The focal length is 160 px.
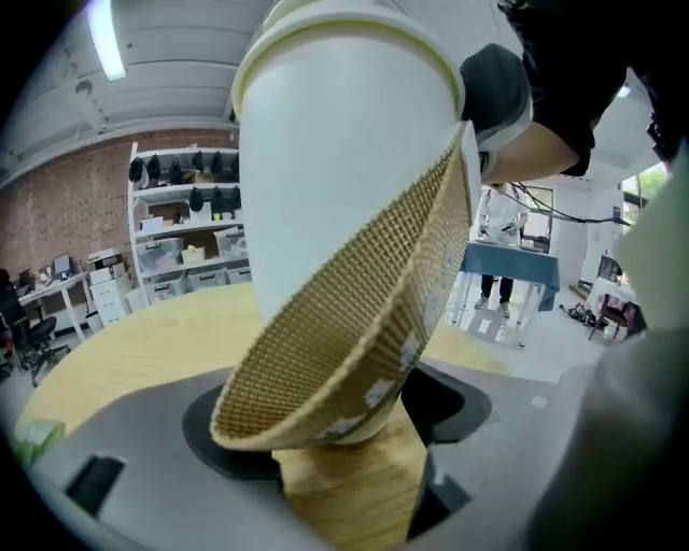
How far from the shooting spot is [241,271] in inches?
67.69

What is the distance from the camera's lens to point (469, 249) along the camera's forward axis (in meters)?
1.212

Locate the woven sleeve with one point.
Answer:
(354, 322)

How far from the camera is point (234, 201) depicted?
1.582m

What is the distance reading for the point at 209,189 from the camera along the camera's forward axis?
1.362 m

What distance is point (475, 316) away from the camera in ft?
5.252

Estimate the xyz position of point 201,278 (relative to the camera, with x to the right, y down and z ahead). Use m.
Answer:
(-1.583, 0.006, 1.485)

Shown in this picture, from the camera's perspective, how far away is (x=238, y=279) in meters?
1.727

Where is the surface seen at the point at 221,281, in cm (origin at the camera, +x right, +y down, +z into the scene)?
(-145.3, 4.5, 167.2)

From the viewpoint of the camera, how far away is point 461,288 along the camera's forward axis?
1.559 m

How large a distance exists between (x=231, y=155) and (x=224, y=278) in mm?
1457

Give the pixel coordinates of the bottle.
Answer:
[346, 161]

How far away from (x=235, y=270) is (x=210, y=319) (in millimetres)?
1769

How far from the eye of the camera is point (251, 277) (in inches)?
71.45
